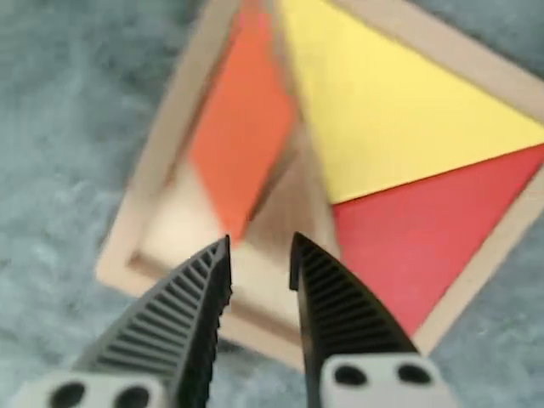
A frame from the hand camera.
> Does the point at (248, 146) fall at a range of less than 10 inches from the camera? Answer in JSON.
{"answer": true}
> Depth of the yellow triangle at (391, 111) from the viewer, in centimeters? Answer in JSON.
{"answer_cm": 11.2}
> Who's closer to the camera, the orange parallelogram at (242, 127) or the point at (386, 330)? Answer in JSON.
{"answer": "point at (386, 330)"}
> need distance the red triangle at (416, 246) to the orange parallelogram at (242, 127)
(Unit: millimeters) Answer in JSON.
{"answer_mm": 67}
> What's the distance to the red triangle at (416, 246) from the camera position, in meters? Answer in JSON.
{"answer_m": 0.124}
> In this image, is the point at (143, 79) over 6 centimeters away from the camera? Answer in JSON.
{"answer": true}
